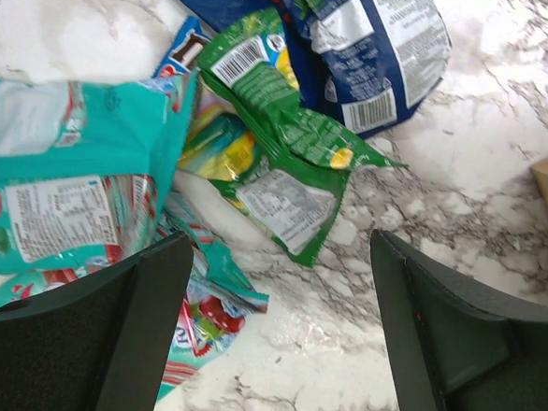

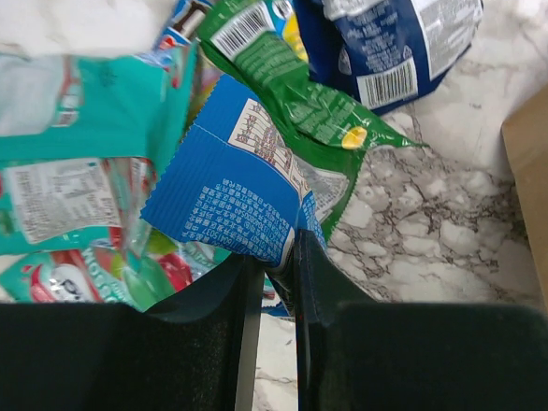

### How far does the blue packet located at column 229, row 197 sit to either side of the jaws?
left: 0.5 inches

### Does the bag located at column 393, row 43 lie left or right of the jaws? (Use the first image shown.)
right

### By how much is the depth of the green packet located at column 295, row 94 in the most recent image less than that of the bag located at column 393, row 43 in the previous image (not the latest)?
2.2 inches

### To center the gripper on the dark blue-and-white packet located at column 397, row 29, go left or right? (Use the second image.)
right

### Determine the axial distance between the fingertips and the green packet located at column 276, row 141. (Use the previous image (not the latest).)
3.3 inches

